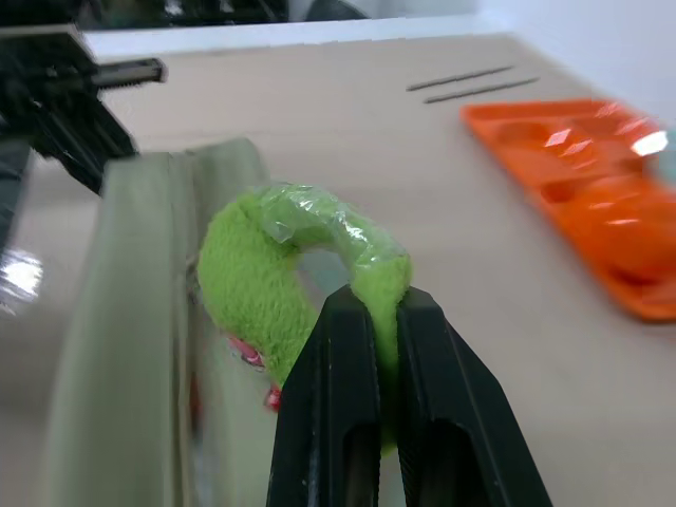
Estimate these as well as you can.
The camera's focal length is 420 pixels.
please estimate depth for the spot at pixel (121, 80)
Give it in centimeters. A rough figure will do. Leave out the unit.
23
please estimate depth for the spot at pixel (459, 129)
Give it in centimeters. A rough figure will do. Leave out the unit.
51
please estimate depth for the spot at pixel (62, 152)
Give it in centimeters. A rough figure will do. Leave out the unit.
20
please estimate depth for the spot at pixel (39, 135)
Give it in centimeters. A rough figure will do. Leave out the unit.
20
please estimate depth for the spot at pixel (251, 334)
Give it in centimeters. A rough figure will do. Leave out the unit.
10
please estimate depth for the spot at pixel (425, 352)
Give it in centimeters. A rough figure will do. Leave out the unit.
7
